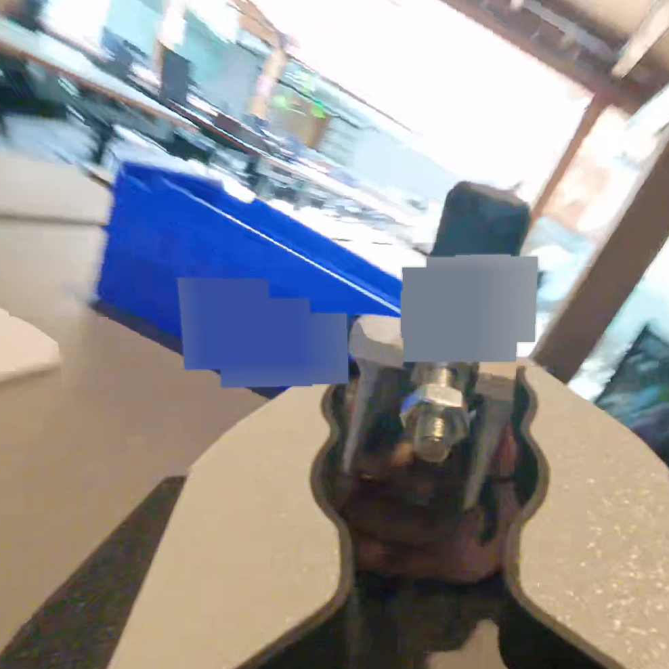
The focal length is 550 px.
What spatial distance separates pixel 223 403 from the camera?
386 millimetres

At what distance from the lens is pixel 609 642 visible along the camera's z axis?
55 millimetres

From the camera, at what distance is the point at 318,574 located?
0.233 feet

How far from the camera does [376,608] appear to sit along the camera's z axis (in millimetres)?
246

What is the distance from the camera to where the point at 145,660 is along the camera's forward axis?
0.207ft

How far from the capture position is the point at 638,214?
5.526ft
